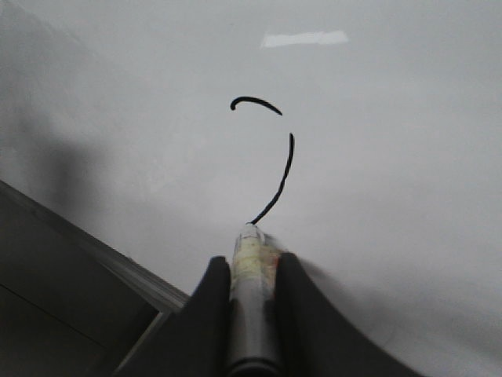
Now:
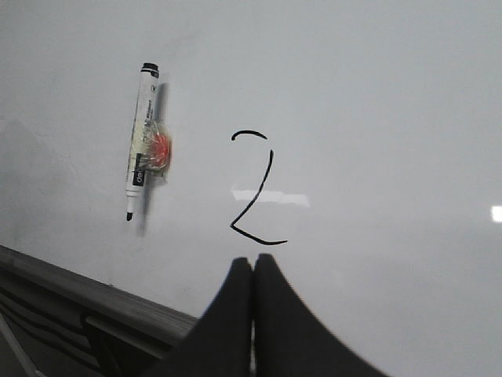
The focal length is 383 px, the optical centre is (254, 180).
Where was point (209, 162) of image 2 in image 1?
[206, 139]
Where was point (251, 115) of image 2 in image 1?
[254, 73]
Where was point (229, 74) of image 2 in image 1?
out of view
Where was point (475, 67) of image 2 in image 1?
out of view
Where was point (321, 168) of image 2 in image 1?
[370, 172]
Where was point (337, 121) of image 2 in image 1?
[399, 96]
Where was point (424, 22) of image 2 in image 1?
out of view
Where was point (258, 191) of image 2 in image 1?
[278, 189]
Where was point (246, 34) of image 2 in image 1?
out of view
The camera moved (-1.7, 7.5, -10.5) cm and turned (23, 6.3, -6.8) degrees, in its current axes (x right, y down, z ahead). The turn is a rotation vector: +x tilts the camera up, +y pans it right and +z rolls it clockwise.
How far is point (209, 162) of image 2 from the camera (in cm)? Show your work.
Match in image 1: (206, 139)
Lens distortion: small
Corrected for the turn = (206, 139) rotated by (-23, -6.3, 6.8) degrees = (155, 288)
Disparity in y = 288 - 162 = 126 px
Pixels from centre = 288 - 180 = 108 px
Depth = (focal length * move down - pixels from centre * move ahead) / disparity = (383 * 7.5 - 108 * (-10.5)) / 126 = (2872.5 - (-1134)) / 126 = 4006.5 / 126 = 31.8 cm
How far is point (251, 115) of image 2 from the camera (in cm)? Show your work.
Match in image 1: (254, 73)
Lens distortion: small
Corrected for the turn = (254, 73) rotated by (-23, -6.3, 6.8) degrees = (215, 228)
Disparity in y = 228 - 115 = 113 px
Pixels from centre = 228 - 180 = 48 px
Depth = (focal length * move down - pixels from centre * move ahead) / disparity = (383 * 7.5 - 48 * (-10.5)) / 113 = (2872.5 - (-504)) / 113 = 3376.5 / 113 = 29.9 cm
